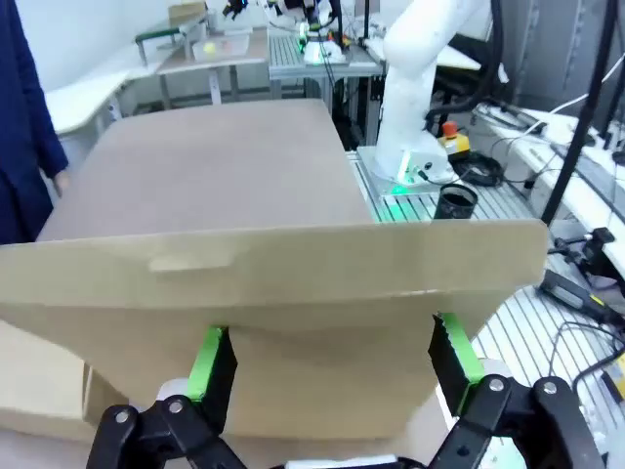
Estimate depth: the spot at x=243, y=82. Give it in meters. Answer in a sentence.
I'd estimate 2.785 m.
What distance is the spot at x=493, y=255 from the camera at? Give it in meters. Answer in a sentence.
I'd estimate 0.116 m.
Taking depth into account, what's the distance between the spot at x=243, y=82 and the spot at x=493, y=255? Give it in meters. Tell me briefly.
Approximately 3.059 m.
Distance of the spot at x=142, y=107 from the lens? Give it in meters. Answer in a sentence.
The camera is 2.688 m from the spot at x=142, y=107.
